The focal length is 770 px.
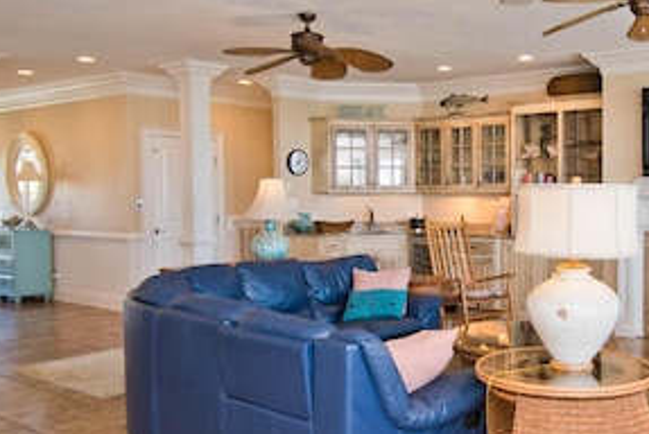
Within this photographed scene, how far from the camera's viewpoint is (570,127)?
7321 mm

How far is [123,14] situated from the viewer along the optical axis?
5800 mm

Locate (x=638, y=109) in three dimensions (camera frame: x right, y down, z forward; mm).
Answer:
(2756, -948, 6442)

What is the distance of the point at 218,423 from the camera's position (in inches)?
135

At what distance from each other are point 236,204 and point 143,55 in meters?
2.80

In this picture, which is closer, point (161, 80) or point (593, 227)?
point (593, 227)

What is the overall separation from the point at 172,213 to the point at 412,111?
3005mm

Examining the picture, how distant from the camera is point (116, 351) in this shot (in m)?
6.71

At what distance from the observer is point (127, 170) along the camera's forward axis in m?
8.96

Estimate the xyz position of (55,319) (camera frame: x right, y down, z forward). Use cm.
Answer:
(-274, 108, 860)

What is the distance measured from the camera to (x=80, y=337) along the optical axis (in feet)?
24.5

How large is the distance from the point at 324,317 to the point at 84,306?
16.1ft

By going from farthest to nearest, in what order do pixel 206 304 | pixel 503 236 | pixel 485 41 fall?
pixel 503 236
pixel 485 41
pixel 206 304

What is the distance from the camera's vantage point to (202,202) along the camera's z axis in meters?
7.49

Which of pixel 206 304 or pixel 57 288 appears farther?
pixel 57 288

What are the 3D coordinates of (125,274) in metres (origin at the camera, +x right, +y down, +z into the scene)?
(-2.15, 0.65, 9.06)

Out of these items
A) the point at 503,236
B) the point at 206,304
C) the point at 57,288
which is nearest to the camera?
the point at 206,304

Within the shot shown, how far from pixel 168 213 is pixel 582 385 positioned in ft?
23.4

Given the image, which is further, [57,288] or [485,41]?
[57,288]

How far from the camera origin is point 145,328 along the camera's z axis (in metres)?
3.89

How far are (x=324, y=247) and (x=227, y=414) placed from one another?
498cm

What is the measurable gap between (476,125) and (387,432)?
5709 millimetres

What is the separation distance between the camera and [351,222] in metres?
8.62
